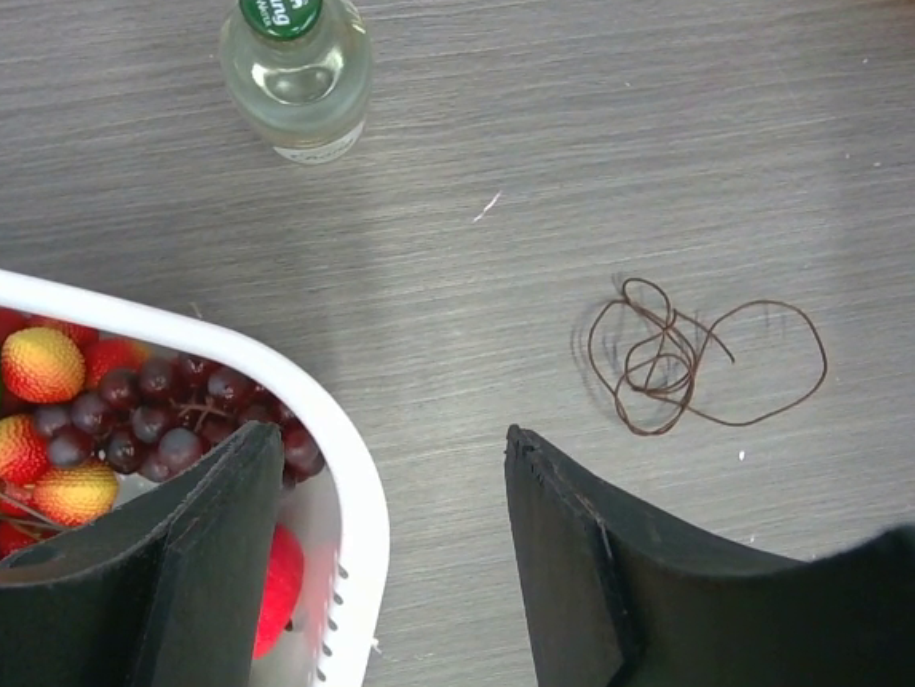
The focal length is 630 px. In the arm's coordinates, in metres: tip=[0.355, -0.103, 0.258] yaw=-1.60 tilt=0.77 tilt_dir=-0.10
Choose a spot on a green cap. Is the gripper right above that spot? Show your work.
Green cap: at (281, 0)
Spot straight below the gripper: (364, 343)
Error right in the image ≈ -0.031 m
Error up in the image ≈ 0.126 m
Image right, in the arm's axes = (cos(yaw), sin(yaw)) = (cos(-1.60), sin(-1.60)) = (-0.029, -1.000)
Image up, in the arm's axes = (-sin(yaw), cos(yaw)) = (1.000, -0.029)
Move = error right * image right + error up * image up = -0.031 * (-0.029, -1.000) + 0.126 * (1.000, -0.029) = (0.127, 0.027) m
Goal = tip + move = (0.355, -0.103) + (0.127, 0.027) = (0.482, -0.076) m
Distance to move = sqrt(0.127^2 + 0.027^2) = 0.130 m
Lined up (within 0.02 m)? 0.130 >= 0.02, so no
